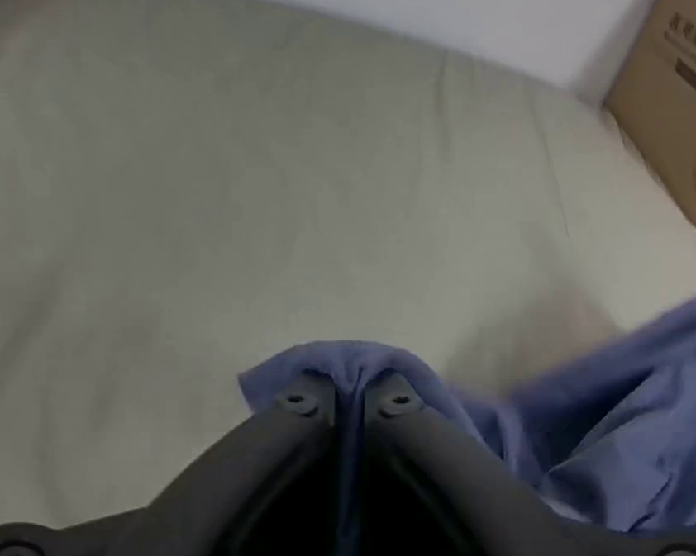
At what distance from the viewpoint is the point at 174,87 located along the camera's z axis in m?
0.620

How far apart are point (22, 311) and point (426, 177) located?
20.01 inches

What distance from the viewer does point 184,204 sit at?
473 mm

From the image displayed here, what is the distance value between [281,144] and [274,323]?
27.9cm

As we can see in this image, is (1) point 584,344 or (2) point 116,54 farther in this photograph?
(2) point 116,54

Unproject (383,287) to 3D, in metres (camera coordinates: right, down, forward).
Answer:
(0.036, 0.011, 0.473)

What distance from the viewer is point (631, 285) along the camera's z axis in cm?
57.7

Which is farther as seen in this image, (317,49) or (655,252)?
(317,49)

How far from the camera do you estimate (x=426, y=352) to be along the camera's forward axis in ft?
1.418

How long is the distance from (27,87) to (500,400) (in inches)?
27.96

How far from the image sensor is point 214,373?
1.201 ft

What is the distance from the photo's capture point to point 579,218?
66.0 cm

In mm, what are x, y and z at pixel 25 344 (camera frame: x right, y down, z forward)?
(-258, 68, 325)

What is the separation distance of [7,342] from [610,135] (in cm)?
117.3

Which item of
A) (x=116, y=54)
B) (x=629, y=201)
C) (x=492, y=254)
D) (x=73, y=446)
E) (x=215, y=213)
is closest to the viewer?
(x=73, y=446)

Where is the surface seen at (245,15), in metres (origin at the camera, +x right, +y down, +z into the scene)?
(-0.229, -0.564, 0.892)

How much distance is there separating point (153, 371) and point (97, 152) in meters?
0.292

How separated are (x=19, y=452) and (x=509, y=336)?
44.7cm

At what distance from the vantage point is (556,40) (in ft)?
3.096

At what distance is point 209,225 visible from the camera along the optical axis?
1.523 ft

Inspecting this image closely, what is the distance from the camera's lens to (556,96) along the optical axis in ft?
3.414

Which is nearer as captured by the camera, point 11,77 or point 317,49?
point 11,77

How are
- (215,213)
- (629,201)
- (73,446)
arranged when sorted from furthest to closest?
(629,201)
(215,213)
(73,446)
